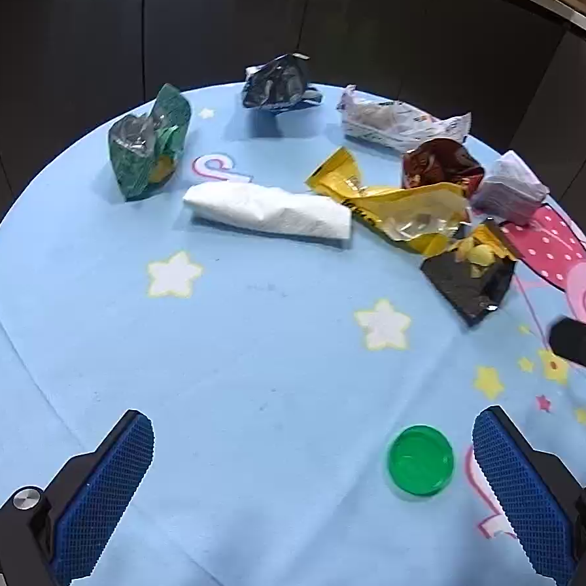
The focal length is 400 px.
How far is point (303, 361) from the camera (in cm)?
22.6
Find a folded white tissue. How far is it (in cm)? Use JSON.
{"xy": [268, 210], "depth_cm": 27.3}
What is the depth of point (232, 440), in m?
0.191
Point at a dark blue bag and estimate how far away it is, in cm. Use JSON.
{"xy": [278, 82], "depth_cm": 31.8}
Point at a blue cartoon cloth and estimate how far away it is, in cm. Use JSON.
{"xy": [229, 363], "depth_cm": 21.6}
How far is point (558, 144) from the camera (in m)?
1.237
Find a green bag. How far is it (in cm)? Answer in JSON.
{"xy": [147, 144], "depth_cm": 25.7}
